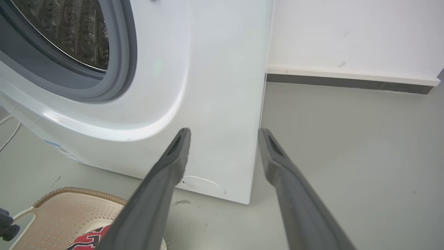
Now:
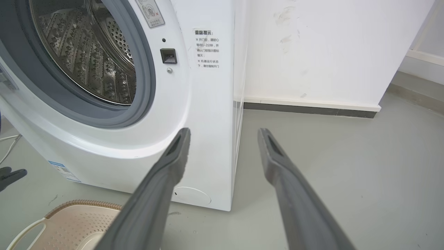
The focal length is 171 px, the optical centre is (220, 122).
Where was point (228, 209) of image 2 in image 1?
[246, 202]
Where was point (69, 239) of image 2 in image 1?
[67, 228]
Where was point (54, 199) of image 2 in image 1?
[58, 180]
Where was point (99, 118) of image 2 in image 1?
[77, 88]
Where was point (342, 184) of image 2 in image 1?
[389, 177]
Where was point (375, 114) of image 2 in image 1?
[431, 89]
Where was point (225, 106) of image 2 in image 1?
[252, 60]
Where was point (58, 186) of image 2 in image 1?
[61, 166]
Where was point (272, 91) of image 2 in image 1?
[302, 59]
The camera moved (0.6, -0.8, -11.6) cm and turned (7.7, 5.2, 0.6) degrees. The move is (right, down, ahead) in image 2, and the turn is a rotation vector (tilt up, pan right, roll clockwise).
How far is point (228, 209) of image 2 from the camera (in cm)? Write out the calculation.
Match in image 1: (246, 202)
Lens distortion: small
With the camera's turn undone = (246, 202) rotated by (-7.7, -5.2, -0.6) degrees = (233, 231)
Disparity in y = 231 − 209 = 22 px
Pixels from centre = 231 − 122 = 109 px
Depth = (focal length × move down − pixels from centre × move ahead) / disparity = (171 × (-0.8) − 109 × (-11.6)) / 22 = (-136.8 − (-1264.4)) / 22 = 1127.6 / 22 = 51.3 cm
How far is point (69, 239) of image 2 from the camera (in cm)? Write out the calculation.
Match in image 1: (67, 228)
Lens distortion: too large to triangulate
Estimated depth ≈ 43.7 cm
